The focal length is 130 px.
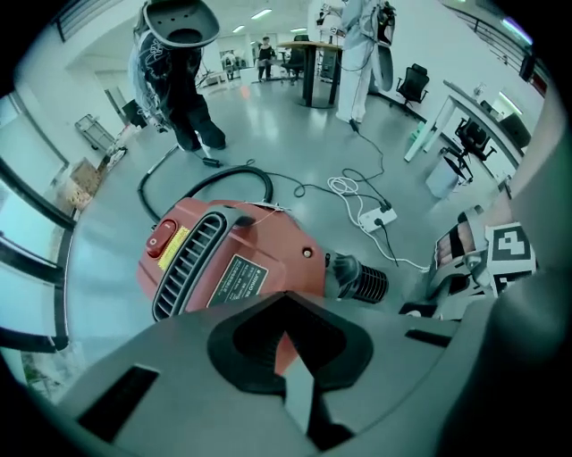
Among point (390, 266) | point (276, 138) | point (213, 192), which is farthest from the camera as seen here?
point (276, 138)

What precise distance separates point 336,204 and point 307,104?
1.554 m

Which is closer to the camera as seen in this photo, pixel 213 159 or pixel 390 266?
pixel 390 266

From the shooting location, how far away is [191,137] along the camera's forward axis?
86.8 centimetres

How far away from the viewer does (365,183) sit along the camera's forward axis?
751 mm

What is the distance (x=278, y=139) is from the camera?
0.949 m

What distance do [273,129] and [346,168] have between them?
711mm

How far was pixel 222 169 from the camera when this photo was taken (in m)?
0.821

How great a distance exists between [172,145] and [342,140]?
166.5cm

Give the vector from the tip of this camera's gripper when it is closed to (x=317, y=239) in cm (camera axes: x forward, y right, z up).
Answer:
(49.8, 14.2, -0.3)

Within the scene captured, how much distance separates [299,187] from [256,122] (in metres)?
0.942

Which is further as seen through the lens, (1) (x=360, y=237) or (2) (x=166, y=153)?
(2) (x=166, y=153)

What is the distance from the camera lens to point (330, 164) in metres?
0.820

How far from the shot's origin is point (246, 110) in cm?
128.0

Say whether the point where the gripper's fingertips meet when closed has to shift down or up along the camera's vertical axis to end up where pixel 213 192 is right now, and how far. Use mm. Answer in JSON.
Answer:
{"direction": "up", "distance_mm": 261}

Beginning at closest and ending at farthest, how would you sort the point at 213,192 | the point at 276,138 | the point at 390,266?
1. the point at 390,266
2. the point at 213,192
3. the point at 276,138

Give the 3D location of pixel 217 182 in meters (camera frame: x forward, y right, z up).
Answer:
(0.763, -0.413, 0.277)

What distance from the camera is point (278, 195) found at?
71.5cm

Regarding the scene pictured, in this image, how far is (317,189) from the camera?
72.9cm

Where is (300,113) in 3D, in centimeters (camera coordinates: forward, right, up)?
(119.1, 16.9, 121.5)

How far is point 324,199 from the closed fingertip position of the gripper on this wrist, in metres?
0.657

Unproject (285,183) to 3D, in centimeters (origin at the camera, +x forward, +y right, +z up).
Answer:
(74.8, 0.4, 25.1)

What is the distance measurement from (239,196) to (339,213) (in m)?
0.533

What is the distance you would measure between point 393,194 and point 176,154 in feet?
5.774

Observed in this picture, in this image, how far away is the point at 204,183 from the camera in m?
0.714

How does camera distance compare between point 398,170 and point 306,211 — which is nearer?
point 306,211

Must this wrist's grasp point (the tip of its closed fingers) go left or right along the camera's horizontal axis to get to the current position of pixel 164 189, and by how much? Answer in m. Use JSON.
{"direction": "left", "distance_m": 0.877}
